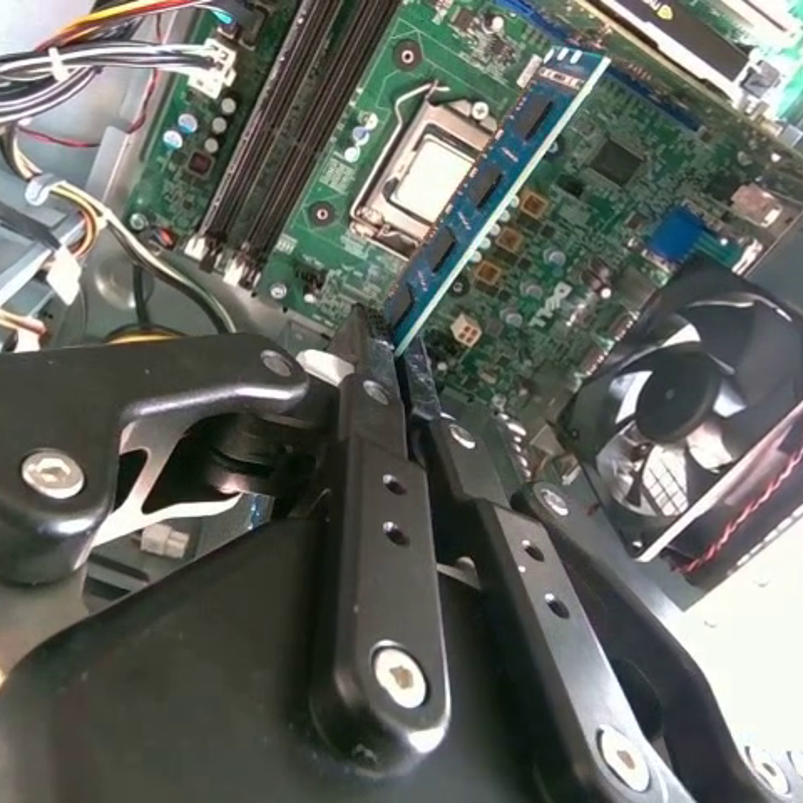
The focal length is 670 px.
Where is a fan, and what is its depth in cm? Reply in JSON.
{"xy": [696, 419], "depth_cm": 22.9}
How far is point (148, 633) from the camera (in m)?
0.07
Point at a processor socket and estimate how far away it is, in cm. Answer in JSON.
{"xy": [432, 174], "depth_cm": 29.1}
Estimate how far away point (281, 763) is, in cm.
6.0
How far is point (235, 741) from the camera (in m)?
0.06
